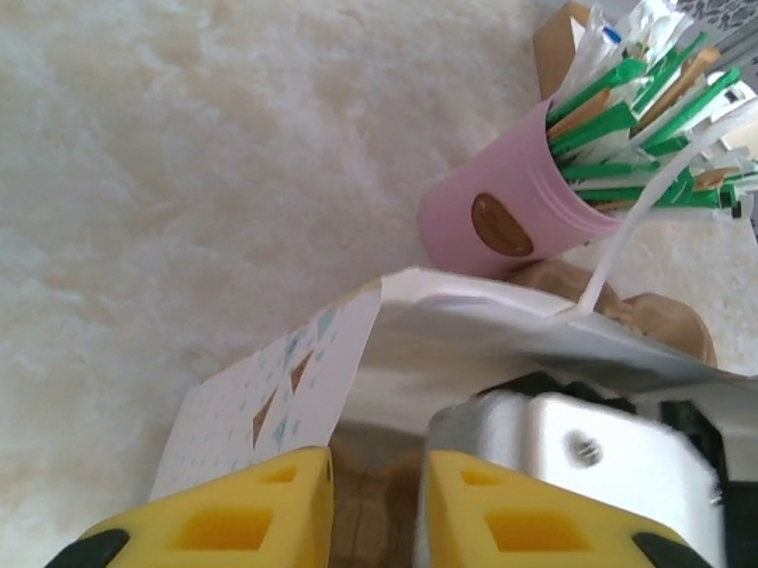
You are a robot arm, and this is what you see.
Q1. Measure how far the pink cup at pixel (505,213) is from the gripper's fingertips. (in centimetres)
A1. 32.4

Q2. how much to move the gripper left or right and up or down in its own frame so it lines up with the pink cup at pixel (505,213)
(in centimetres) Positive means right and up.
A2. (8.9, -6.3)

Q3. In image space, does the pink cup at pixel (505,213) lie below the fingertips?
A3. no

